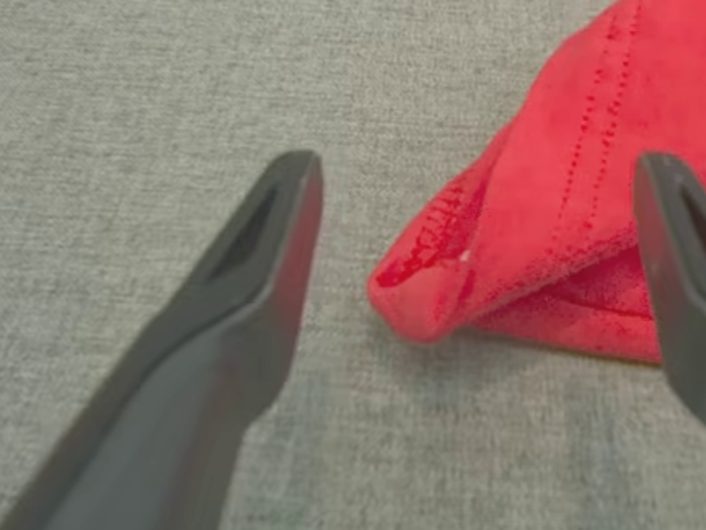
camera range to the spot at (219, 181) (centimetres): 16.7
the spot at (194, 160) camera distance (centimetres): 17.1
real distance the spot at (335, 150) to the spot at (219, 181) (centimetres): 2.5
